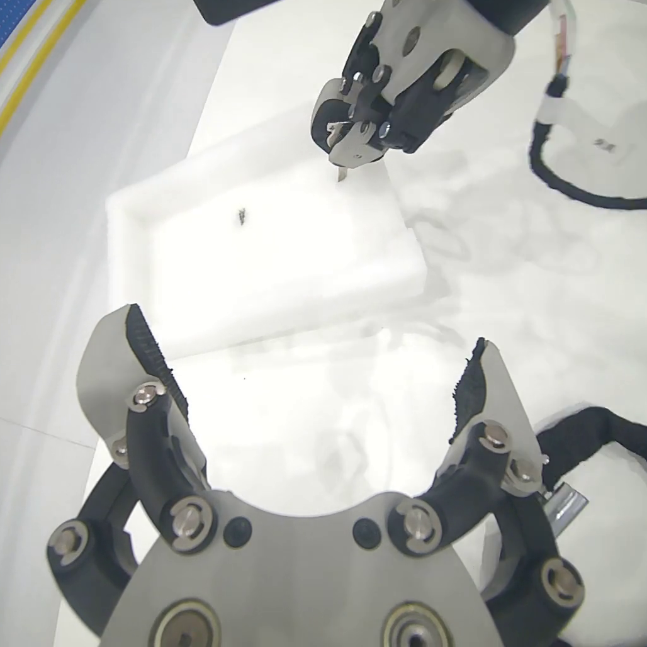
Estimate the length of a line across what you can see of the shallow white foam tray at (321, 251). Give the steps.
Physical size ≈ 26.4 cm
Edges: (110, 291), (391, 190)
Size in pixels = √((391 − 110)² + (291 − 190)²) = 299 px
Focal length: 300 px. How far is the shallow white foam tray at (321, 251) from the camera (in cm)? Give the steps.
Distance from the camera = focal length × physical size / size in pixels = 300 × 26.4 / 299 = 26.5 cm
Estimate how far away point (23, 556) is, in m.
0.85
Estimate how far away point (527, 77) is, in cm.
31.2
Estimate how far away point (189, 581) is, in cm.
5.2
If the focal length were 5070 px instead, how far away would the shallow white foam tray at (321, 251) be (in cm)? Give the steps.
Distance from the camera = focal length × physical size / size in pixels = 5070 × 26.4 / 299 = 447.7 cm
